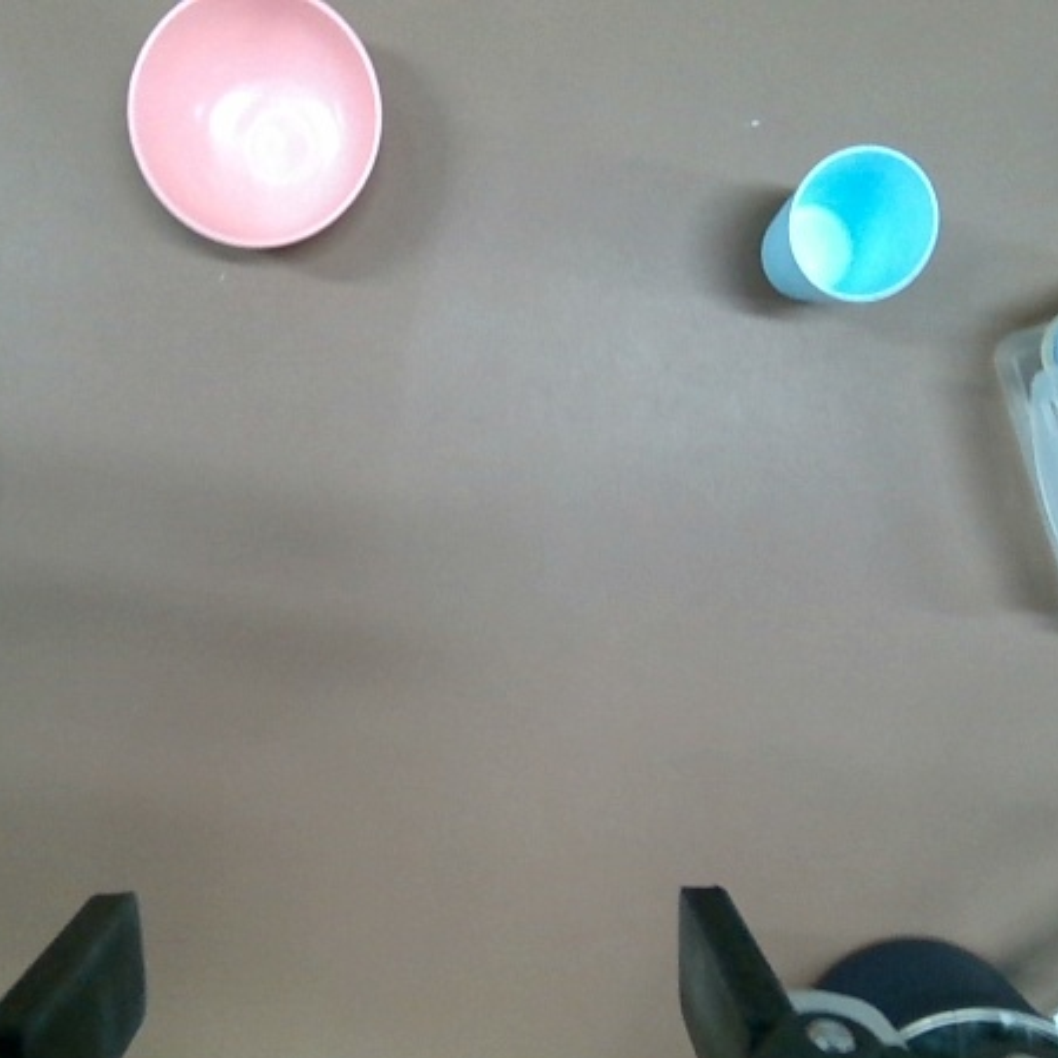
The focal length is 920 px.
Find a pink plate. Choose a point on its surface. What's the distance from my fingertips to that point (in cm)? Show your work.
Where the fingertips would meet: at (414, 901), depth: about 16.4 cm
Pink plate: at (250, 93), depth: about 51.4 cm
Ahead = object depth - fingertip depth = 51.4 - 16.4 = 35.0 cm
Right of the fingertips: about -11.6 cm
Down from the fingertips: about -33.0 cm
Straight-line distance = sqrt(ahead^2 + right^2 + down^2) = sqrt(35.0^2 + (-11.6)^2 + (-33.0)^2) = 49.5 cm
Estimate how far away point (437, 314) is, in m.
0.55
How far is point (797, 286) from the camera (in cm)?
51.4
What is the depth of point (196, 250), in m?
0.54
